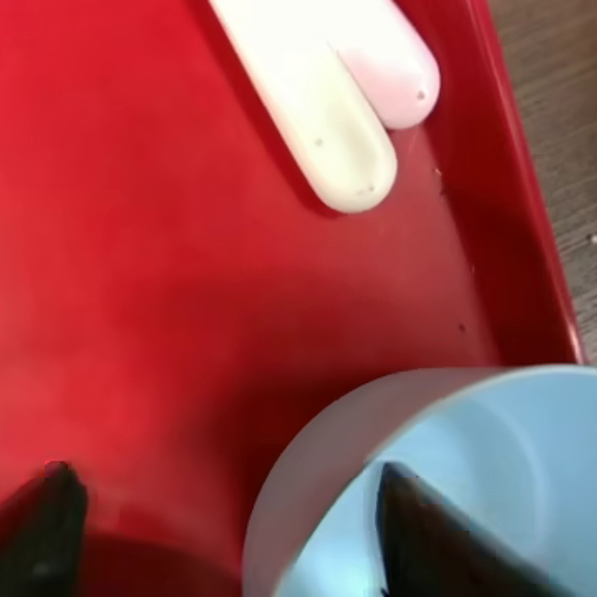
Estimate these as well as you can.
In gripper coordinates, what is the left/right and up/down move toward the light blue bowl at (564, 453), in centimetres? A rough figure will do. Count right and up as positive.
(9, -3)
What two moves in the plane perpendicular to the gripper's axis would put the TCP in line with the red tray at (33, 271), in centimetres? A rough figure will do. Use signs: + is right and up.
(-5, 2)
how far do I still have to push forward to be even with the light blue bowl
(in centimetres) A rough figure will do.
4
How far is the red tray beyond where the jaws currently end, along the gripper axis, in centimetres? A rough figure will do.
5
